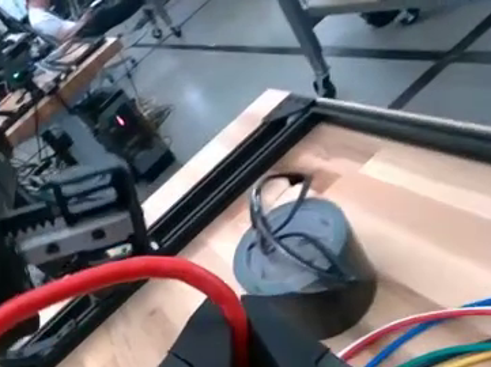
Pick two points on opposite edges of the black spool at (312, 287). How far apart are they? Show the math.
Real span ≈ 12.0 cm
Endpoints: (271, 210), (337, 334)
Span in the image = √((337 - 271)² + (334 - 210)²) = 140 px
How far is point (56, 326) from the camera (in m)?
0.617
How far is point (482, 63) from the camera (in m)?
1.667
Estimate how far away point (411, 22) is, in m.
2.154
